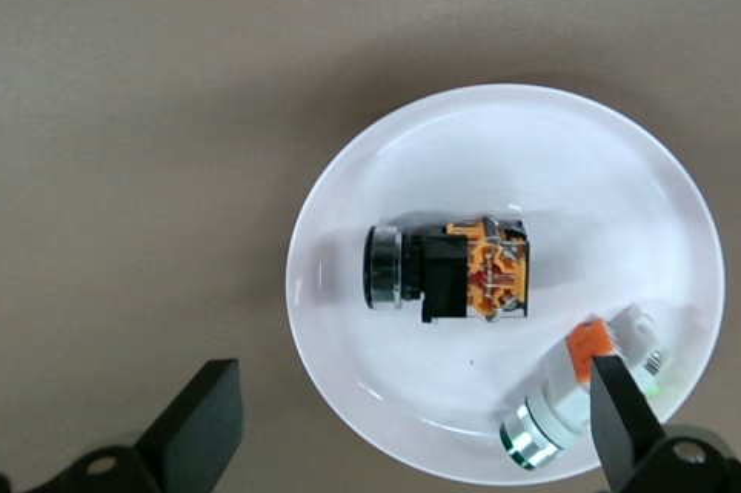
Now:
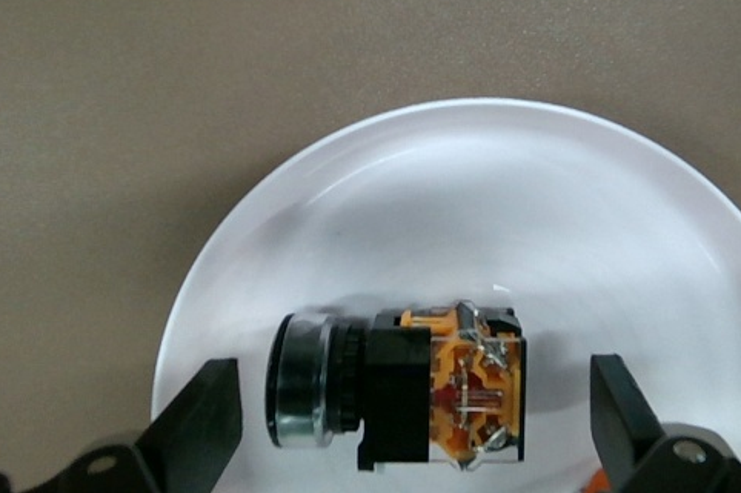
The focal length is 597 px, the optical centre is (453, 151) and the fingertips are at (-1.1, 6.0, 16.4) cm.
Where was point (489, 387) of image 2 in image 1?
[505, 272]
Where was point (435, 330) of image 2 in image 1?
[470, 237]
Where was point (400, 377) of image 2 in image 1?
[448, 266]
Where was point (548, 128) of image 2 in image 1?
[546, 100]
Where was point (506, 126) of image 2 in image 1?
[517, 99]
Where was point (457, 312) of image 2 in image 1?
[483, 224]
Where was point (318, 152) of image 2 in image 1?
[387, 121]
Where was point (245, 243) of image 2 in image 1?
[338, 181]
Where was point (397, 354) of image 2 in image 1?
[445, 252]
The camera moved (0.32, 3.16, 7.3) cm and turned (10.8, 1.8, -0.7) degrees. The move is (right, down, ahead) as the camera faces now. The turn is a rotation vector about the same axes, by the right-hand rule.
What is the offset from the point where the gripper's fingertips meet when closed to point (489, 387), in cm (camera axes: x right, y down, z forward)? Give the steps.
In image 1: (505, 272)
Lens distortion: small
Without the rotation = (505, 272) rotated by (-10.8, -1.8, 0.7) degrees = (486, 395)
Disparity in y = 395 - 387 = 8 px, too small to triangulate
Estimated depth ≈ 15.4 cm
Right of the camera = (x - centre x) · depth / focal length = (489 - 453) · 15.4 / 597 = 0.9 cm
Down from the camera = (y - centre y) · depth / focal length = (387 - 151) · 15.4 / 597 = 6.1 cm
Offset = (right, down, depth) - fingertips = (0.9, 6.1, 15.4) - (-1.1, 6.0, 16.4) = (2.0, 0.1, -1.0) cm
Is that point where the fingertips would close? maybe
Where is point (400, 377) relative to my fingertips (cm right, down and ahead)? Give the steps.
In image 1: (448, 266)
Lens distortion: small
Without the rotation = (448, 266) rotated by (-10.8, -1.8, 0.7) degrees = (426, 389)
Disparity in x = 426 - 400 = 26 px
Pixels from centre = 426 - 453 = -27 px
Depth = (focal length · move right - pixels from centre · move ahead) / disparity = (597 · 0.32 - (-27) · 7.3) / 26 = (191.04 - (-197.1)) / 26 = 388.14 / 26 = 14.9 cm
Right of the camera = (x - centre x) · depth / focal length = (400 - 453) · 14.9 / 597 = -1.3 cm
Down from the camera = (y - centre y) · depth / focal length = (377 - 151) · 14.9 / 597 = 5.6 cm
Offset = (right, down, depth) - fingertips = (-1.3, 5.6, 14.9) - (-1.1, 6.0, 16.4) = (-0.2, -0.4, -1.5) cm
Is that point where the fingertips would close? yes
